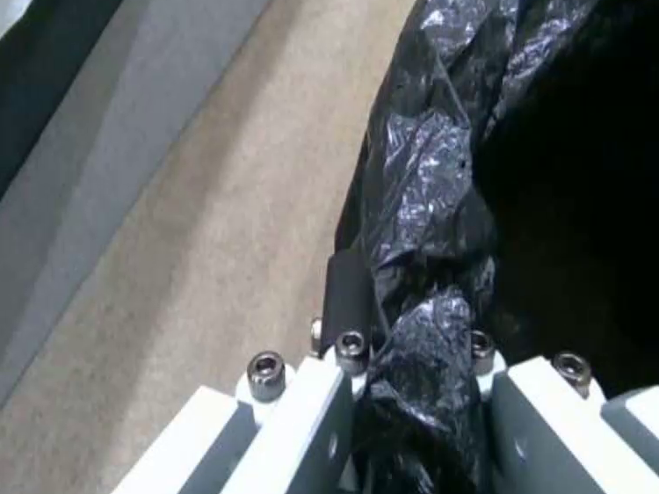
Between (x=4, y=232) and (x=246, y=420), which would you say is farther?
(x=4, y=232)

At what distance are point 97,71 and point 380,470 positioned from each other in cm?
46.7

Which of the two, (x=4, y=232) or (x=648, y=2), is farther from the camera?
(x=4, y=232)

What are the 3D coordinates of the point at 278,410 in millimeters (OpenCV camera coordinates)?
(-9, 23, 82)

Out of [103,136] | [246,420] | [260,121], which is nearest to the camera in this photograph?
[246,420]

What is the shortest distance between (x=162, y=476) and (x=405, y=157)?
0.257 feet

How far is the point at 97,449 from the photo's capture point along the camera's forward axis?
464mm

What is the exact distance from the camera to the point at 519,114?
0.140m

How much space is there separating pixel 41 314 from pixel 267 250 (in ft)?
0.836

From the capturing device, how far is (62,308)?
1.704ft

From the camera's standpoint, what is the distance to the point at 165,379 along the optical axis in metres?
0.479

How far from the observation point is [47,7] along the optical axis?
12.95 inches

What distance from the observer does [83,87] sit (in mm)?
445

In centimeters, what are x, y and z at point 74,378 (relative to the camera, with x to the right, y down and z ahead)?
(-28.3, 10.9, 49.5)

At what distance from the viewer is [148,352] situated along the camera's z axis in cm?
49.4

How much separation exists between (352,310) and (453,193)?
0.110ft

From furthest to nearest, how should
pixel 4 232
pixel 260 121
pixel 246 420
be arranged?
pixel 260 121
pixel 4 232
pixel 246 420

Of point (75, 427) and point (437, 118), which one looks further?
point (75, 427)

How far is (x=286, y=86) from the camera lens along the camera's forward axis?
602 mm

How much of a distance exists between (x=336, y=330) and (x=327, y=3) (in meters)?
0.617

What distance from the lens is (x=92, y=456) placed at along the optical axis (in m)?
0.462

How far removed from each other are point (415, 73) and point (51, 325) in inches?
20.95

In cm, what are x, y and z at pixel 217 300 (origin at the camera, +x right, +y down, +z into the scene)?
(-12.7, 4.5, 50.3)
